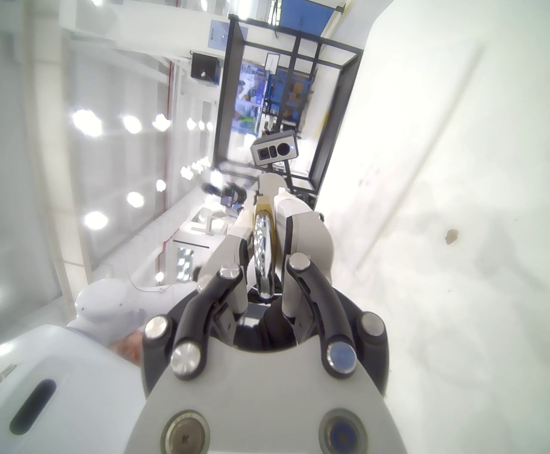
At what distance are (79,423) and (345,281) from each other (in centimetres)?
42.1

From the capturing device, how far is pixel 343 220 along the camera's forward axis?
40.5 cm

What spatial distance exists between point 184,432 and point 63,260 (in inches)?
174.20

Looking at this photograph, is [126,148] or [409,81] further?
[126,148]

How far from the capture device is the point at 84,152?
9.418 ft

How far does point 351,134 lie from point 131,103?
4.44 meters

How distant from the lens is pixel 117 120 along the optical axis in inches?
130.62

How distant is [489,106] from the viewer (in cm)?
16.2

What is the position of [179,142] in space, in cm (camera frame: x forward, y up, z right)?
(494.1, 179.6, -226.1)

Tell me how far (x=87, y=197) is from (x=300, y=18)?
422.3 centimetres

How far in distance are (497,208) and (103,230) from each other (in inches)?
181.84

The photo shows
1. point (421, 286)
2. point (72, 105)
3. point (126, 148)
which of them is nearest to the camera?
point (421, 286)

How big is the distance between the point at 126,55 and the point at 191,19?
1.26m

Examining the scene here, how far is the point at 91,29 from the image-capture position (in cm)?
238.9

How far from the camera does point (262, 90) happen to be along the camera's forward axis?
3.50 meters

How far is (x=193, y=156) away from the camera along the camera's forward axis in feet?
18.08

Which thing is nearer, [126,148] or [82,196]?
[82,196]

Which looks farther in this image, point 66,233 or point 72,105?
point 66,233

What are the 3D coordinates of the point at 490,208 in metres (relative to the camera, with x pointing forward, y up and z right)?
(0.150, 0.006, 0.169)

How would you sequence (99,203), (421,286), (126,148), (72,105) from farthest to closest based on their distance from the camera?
(126,148), (99,203), (72,105), (421,286)

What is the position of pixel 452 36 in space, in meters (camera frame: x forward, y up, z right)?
(0.208, 0.200, 0.201)

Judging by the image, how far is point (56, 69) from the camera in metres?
2.08

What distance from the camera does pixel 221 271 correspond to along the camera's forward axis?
0.294 feet
